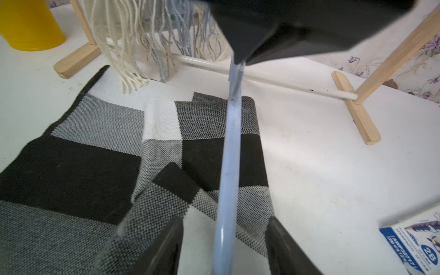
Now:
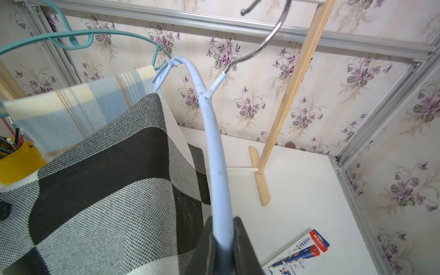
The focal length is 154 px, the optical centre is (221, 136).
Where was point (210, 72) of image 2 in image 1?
out of view
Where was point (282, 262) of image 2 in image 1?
[429, 228]
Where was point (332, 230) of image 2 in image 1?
out of view
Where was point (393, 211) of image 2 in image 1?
out of view
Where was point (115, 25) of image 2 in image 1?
out of view
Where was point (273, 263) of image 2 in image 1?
[412, 224]
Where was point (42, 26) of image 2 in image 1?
out of view
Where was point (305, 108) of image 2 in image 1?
out of view
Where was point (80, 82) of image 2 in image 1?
out of view
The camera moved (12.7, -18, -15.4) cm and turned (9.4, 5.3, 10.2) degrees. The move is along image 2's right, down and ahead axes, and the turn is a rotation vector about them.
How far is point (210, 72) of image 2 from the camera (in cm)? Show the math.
In image 1: out of view, so can't triangulate
Estimated depth: about 56.9 cm
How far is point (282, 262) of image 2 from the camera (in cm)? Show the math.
In image 1: (429, 228)
Lens distortion: small, but non-square pixels can throw off triangulation
Estimated depth: about 36.4 cm
